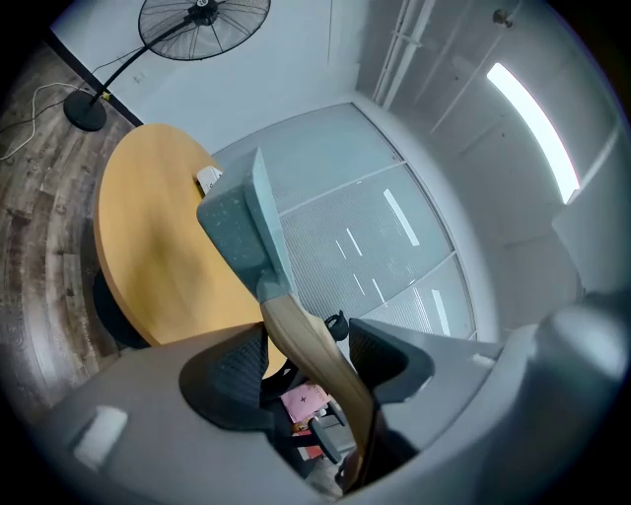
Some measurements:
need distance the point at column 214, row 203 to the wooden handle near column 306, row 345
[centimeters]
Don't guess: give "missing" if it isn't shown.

8.7

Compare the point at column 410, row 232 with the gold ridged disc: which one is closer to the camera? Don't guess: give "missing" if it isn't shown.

missing

